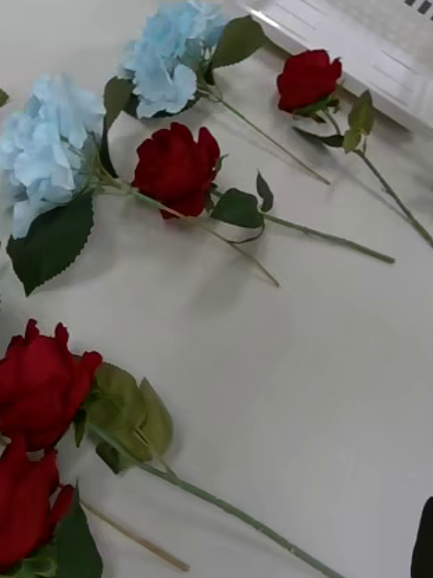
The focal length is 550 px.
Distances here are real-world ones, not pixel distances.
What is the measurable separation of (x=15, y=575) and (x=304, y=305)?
34.0 centimetres

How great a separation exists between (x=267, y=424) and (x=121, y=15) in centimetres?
52.4

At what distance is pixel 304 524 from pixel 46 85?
1.319 feet

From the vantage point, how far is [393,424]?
20.42 inches

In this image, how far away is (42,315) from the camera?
43.0 cm

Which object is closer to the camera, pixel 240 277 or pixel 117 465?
pixel 117 465

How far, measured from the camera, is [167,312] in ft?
1.569

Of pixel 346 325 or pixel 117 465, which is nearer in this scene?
pixel 117 465

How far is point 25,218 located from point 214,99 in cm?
30.3

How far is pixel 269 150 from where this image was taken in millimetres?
642

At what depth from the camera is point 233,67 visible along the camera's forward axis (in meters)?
0.698

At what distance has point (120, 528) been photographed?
0.381 metres

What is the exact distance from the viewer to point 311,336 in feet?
1.739

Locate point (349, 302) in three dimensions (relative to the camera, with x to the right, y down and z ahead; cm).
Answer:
(13.4, 1.3, 57.1)

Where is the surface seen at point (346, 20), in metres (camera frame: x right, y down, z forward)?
(0.213, -0.443, 0.876)

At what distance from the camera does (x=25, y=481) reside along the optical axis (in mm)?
322

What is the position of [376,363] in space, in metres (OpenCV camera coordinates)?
(0.154, 0.071, 0.545)

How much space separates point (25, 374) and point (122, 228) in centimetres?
20.1

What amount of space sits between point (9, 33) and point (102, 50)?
0.106m

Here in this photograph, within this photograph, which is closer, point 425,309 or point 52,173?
point 52,173

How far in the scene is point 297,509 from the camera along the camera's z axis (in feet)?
1.450
